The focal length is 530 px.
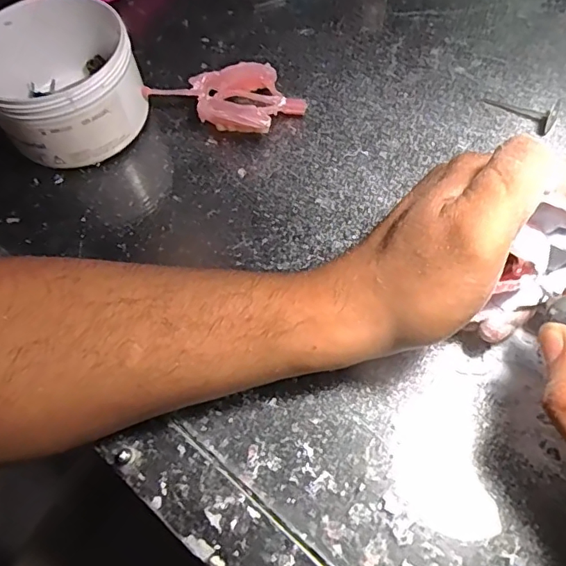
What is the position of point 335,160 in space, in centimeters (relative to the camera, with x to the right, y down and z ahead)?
(3.2, -7.6, 32.3)

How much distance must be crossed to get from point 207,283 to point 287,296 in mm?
34

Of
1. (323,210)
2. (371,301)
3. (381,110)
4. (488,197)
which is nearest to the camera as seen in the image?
(488,197)

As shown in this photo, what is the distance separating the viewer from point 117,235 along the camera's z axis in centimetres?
30.6

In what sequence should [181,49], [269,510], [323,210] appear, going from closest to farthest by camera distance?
[269,510]
[323,210]
[181,49]

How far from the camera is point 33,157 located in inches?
12.74

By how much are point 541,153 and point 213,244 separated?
6.88 inches

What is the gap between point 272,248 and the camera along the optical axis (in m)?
0.298

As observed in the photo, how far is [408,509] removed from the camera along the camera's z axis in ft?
0.775

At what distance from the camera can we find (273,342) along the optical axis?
0.716 ft

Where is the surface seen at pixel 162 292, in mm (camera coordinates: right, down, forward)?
(-50, 3, 224)

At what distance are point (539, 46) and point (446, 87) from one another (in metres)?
0.079

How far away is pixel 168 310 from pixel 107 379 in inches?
1.41

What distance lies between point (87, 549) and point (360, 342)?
35.9cm

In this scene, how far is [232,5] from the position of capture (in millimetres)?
395

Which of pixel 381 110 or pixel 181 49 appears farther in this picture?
pixel 181 49

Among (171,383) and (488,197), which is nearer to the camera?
(488,197)

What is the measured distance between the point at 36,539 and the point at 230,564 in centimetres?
33.3

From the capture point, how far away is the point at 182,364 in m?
0.217

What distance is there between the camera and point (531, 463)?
0.791 ft

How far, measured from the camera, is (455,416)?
25.2 cm

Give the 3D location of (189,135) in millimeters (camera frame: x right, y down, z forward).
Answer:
(-60, -96, 338)

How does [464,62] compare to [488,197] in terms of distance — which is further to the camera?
[464,62]
